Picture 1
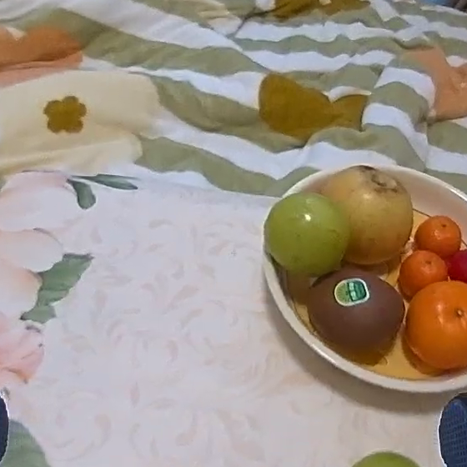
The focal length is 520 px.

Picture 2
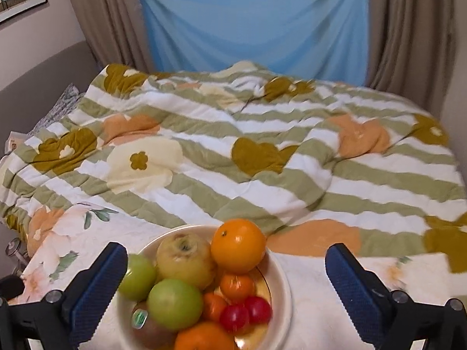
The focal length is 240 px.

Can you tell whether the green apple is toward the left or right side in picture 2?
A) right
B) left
B
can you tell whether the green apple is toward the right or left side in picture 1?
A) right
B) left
A
